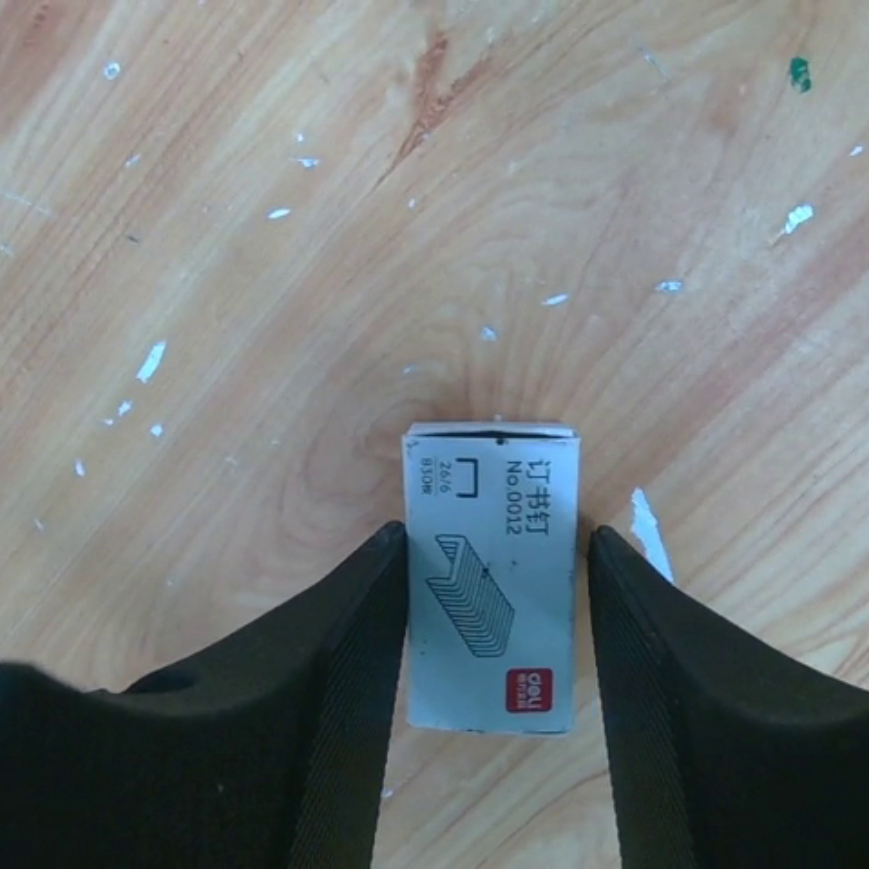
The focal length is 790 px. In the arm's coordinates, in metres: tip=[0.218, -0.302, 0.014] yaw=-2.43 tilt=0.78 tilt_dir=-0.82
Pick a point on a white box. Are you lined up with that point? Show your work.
White box: pixel (489, 471)
Going straight down, the gripper lands at: (497, 539)
Gap right in the image: about 0.000 m
Gap up in the image: about 0.015 m
Image right, in the arm's axes = (cos(yaw), sin(yaw)) = (cos(-2.43), sin(-2.43)) = (-0.757, -0.653)
Image up, in the arm's axes = (-sin(yaw), cos(yaw)) = (0.653, -0.757)
Move = gap right * image right + gap up * image up = 0.000 * (-0.757, -0.653) + 0.015 * (0.653, -0.757) = (0.010, -0.011) m
New position = tip + move = (0.218, -0.302) + (0.010, -0.011) = (0.228, -0.313) m
Length of the move = sqrt(0.010^2 + (-0.011)^2) = 0.015 m
Lined up (within 0.02 m)? 0.015 < 0.02, so yes
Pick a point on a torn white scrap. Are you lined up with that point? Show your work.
Torn white scrap: pixel (643, 524)
Going straight down, the gripper lands at: (497, 539)
Gap right in the image: about 0.029 m
Gap up in the image: about 0.003 m
Image right, in the arm's axes = (cos(yaw), sin(yaw)) = (cos(-2.43), sin(-2.43)) = (-0.757, -0.653)
Image up, in the arm's axes = (-sin(yaw), cos(yaw)) = (0.653, -0.757)
Move = gap right * image right + gap up * image up = 0.029 * (-0.757, -0.653) + 0.003 * (0.653, -0.757) = (-0.020, -0.021) m
New position = tip + move = (0.218, -0.302) + (-0.020, -0.021) = (0.198, -0.323) m
Length of the move = sqrt((-0.020)^2 + (-0.021)^2) = 0.029 m
Lined up (within 0.02 m)? 0.029 >= 0.02, so no
